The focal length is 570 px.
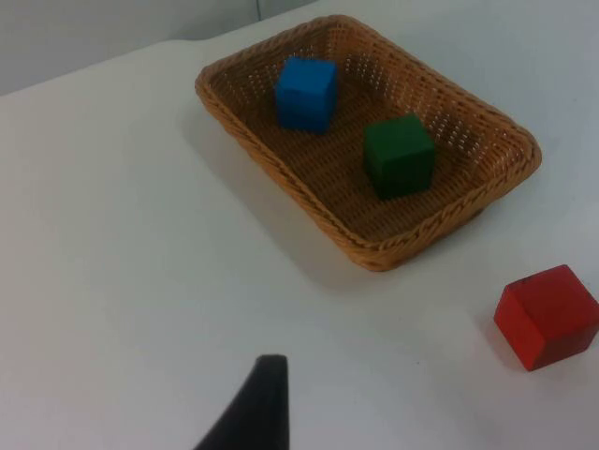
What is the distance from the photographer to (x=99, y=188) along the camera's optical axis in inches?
22.33

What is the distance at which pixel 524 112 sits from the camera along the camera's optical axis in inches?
23.52

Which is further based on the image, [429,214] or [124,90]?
[124,90]

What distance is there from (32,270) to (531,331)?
41.0 cm

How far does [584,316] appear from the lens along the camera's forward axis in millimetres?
390

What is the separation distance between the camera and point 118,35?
2.283 ft

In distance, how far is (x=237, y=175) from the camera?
1.861 feet

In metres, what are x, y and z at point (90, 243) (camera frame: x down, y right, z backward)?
(0.007, -0.193, -0.524)

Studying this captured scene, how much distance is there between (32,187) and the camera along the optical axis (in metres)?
0.58

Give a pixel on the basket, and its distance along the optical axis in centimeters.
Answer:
[309, 201], 45.3 centimeters

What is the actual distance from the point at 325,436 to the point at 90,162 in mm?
371

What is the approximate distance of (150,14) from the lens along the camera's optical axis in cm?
69.9

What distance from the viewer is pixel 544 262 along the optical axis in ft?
1.57

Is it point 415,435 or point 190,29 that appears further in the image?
point 190,29

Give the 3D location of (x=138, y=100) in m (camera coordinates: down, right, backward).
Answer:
(-0.153, -0.186, -0.654)

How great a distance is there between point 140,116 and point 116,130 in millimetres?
31

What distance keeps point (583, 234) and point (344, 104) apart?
10.43 inches

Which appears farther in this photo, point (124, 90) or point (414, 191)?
point (124, 90)
